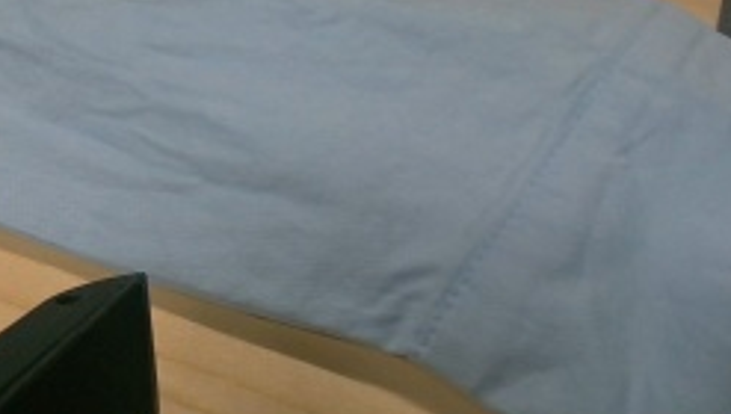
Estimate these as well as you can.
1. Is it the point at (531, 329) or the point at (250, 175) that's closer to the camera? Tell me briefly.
the point at (531, 329)
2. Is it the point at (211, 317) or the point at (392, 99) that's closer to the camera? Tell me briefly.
the point at (211, 317)
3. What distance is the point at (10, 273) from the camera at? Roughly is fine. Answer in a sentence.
It's about 13 cm away.
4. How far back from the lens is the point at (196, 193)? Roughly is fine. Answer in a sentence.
The point at (196, 193) sits about 13 cm away.
